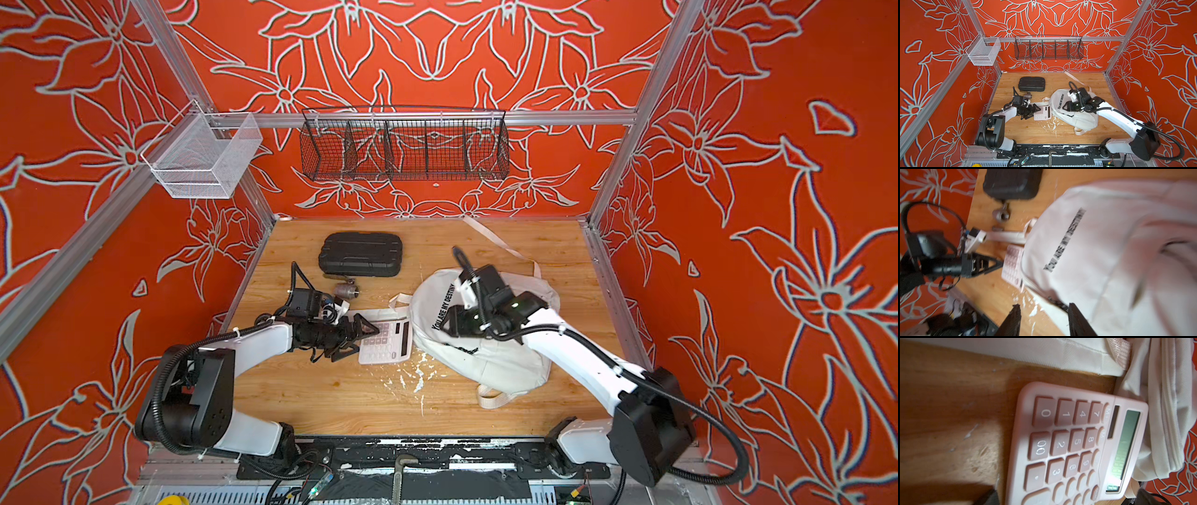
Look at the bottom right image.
(1) Tell me the up/down offset of the pink calculator near [1070, 455] relative to the end effector's line of sight in the wrist image. In cm, please.
Solution: up: 1.1cm
(2) What lateral correction lines the TCP up with the pink calculator near [1070, 455], in cm?
Solution: right: 0.5cm
(3) find the forward offset of the pink calculator near [1070, 455] from the fingertips along the gripper's axis
In cm, please.
Solution: 2.5cm
